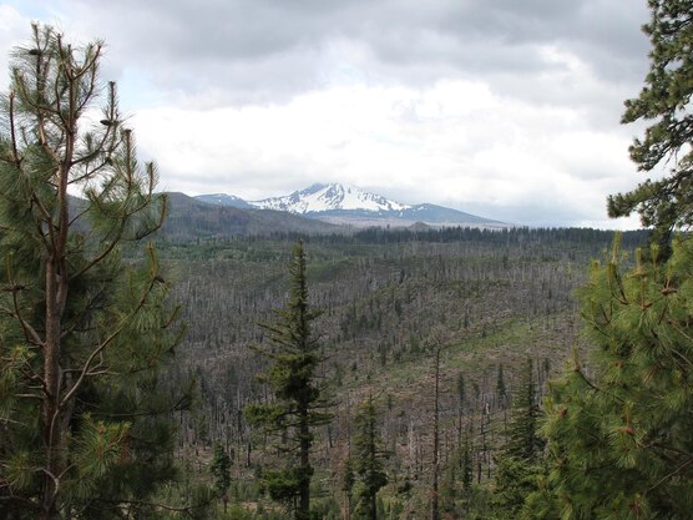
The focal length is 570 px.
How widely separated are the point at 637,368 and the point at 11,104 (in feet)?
24.2

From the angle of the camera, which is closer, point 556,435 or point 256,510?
point 556,435

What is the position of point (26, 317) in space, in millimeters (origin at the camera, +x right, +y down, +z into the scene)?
(-3936, 706, 6965)

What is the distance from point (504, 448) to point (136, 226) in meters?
37.4

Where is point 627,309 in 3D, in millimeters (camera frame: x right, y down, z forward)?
(3009, 534, 6117)

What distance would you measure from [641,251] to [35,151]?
273 inches

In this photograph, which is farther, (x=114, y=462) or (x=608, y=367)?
(x=608, y=367)

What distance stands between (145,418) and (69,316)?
1708 mm

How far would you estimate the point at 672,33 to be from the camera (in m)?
10.8

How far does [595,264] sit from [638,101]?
19.3 feet

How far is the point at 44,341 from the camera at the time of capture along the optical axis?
686 centimetres

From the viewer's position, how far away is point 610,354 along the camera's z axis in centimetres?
681

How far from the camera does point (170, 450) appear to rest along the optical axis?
7.84 meters

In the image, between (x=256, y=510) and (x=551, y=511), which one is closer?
(x=551, y=511)

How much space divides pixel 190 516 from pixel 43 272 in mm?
3809

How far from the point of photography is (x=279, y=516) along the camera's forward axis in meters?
40.6

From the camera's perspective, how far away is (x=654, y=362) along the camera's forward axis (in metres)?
6.33

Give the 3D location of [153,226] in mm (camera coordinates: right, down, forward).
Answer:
(-2304, -403, 6781)

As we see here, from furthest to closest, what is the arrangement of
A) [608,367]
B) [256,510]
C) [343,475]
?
[256,510] > [343,475] > [608,367]

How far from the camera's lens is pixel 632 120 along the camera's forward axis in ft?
37.3

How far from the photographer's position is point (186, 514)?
7649mm

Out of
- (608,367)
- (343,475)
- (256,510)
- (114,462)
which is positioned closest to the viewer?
(114,462)

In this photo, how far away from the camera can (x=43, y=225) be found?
21.7 feet
